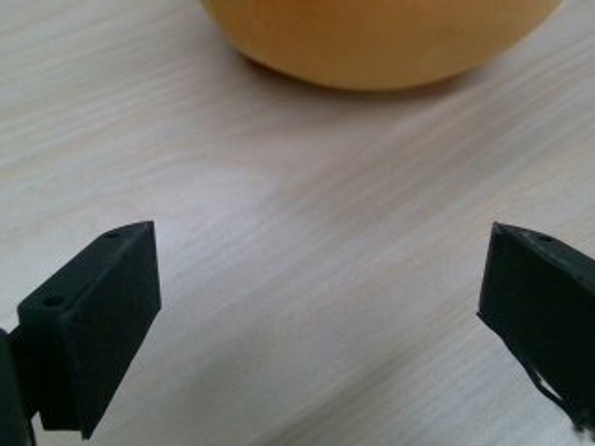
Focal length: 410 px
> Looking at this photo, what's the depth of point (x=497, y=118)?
roughly 174 mm
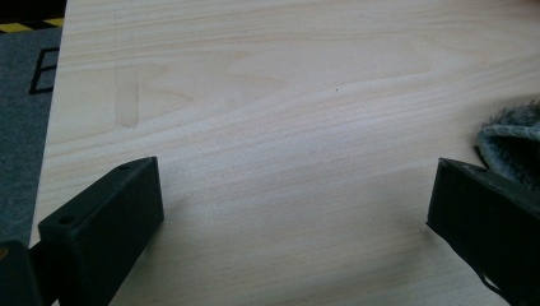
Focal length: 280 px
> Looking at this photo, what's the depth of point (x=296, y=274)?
roughly 90 mm
